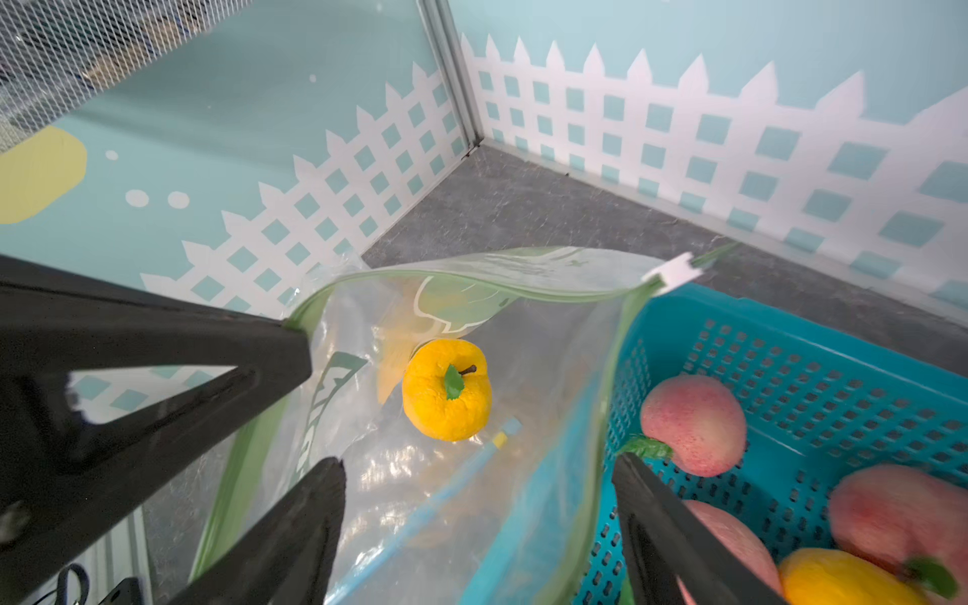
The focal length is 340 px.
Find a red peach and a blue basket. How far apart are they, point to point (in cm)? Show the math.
Red peach: at (693, 417), depth ≈ 25.3 cm
Blue basket: at (845, 406), depth ≈ 23.4 cm
Gap across the image ≈ 9.3 cm
Depth gap = 25.3 - 23.4 = 1.9 cm
Distance = √(gap across the image² + depth gap²) = √(9.3² + 1.9²) = 9.5 cm
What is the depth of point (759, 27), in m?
0.296
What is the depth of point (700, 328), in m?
0.275
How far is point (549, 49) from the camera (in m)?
0.453
